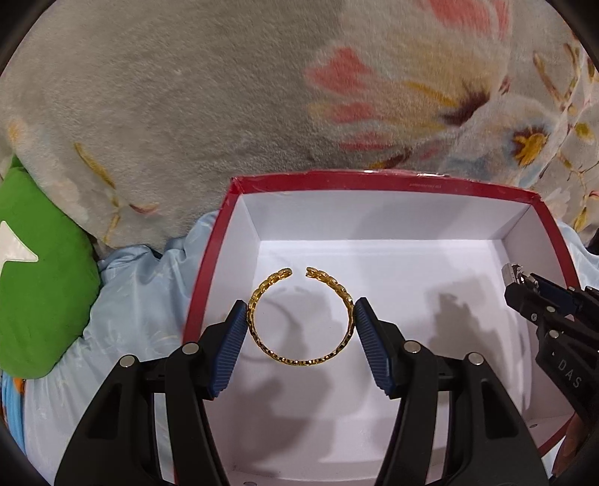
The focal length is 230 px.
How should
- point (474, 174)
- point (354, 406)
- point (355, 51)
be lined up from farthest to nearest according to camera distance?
point (474, 174) → point (354, 406) → point (355, 51)

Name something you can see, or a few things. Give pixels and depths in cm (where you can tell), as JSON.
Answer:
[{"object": "red box", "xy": [374, 181], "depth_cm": 17.5}, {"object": "gold bangle", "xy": [301, 316]}]

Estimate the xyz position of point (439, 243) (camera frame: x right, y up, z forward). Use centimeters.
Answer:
(15.9, 0.0, 22.8)

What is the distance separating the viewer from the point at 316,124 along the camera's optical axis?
0.167m

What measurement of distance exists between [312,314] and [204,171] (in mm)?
167

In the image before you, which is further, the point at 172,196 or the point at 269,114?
the point at 172,196

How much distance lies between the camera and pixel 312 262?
232 mm

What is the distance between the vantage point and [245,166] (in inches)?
8.05

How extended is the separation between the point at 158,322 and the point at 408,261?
0.863 ft

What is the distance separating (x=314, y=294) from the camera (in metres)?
0.211

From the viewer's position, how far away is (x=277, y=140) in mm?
180

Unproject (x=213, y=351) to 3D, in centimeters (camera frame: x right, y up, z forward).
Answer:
(-3.0, -3.8, 7.0)

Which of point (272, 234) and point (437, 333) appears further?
point (272, 234)

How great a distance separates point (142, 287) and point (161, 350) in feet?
0.256

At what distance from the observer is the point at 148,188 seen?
0.641 feet

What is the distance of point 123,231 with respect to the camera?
246 millimetres

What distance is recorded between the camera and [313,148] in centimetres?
18.9

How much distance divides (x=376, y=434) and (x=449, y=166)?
0.882 feet
